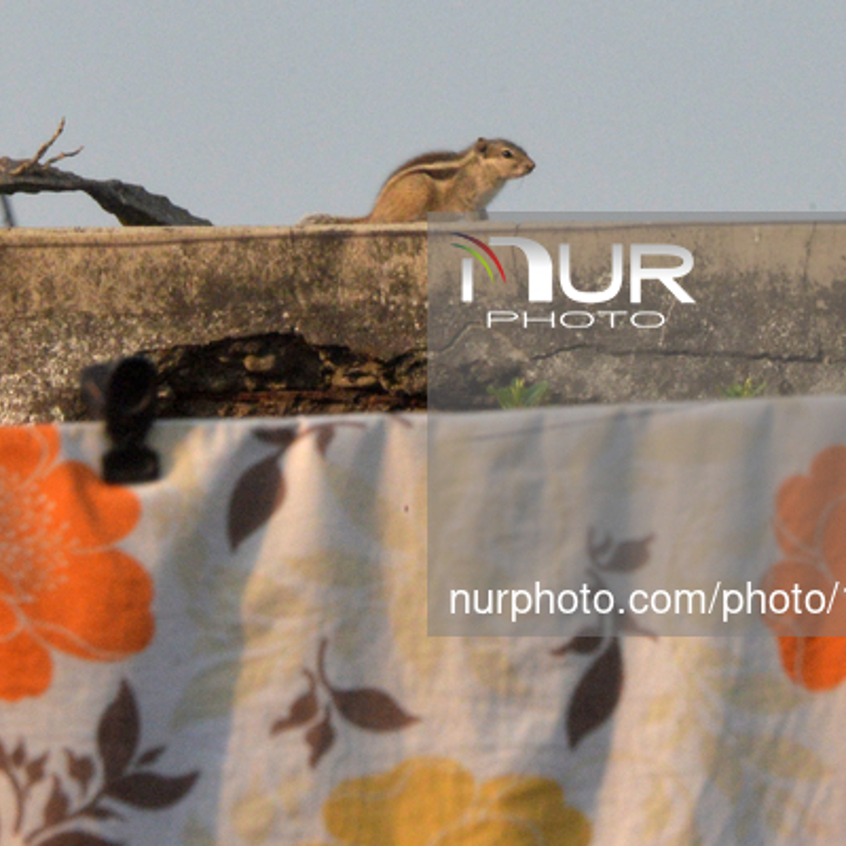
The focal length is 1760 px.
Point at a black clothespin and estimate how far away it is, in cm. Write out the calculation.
Location: (123, 415)
Endpoints: (117, 360), (134, 483)
Size in the image = √((134 − 117)² + (483 − 360)²) = 124 px
Physical size ≈ 7.0 cm
Depth = focal length × physical size ÷ size in the image = 1760 × 7.0 ÷ 124 = 99.4 cm
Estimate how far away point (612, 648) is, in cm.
100.2
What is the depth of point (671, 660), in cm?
100.3
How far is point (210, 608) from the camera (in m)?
1.002
